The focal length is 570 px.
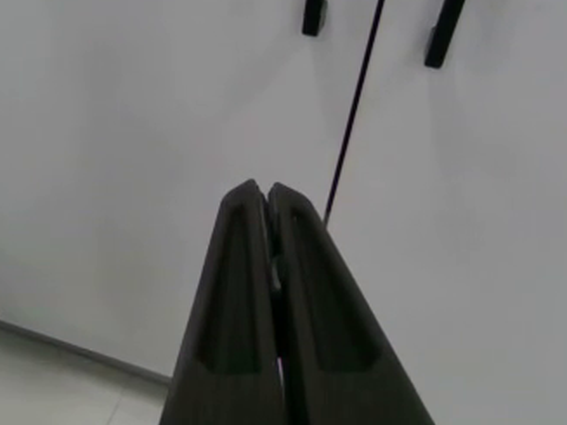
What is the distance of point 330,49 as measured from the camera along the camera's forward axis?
39.5 cm

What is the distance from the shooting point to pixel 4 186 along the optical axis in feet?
1.841

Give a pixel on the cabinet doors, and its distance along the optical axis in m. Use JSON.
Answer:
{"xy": [195, 61], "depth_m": 0.423}

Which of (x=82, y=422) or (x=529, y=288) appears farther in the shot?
(x=82, y=422)

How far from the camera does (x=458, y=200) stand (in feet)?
1.479

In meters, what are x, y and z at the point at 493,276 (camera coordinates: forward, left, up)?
(0.491, -0.174, -0.054)

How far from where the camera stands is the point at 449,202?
1.487ft

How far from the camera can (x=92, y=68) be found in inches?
17.61

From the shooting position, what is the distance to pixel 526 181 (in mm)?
428

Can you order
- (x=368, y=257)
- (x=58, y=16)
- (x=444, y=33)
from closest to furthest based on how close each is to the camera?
(x=444, y=33), (x=58, y=16), (x=368, y=257)

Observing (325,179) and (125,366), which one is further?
(125,366)

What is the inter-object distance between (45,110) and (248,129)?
18.9cm

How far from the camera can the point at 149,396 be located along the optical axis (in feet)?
2.589

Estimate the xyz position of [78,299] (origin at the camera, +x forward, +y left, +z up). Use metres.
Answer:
(0.653, 0.246, -0.105)

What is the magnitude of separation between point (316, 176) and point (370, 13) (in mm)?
138

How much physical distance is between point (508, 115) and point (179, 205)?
0.932ft

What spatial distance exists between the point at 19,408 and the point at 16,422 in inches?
0.79

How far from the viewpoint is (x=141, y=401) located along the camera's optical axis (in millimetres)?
780
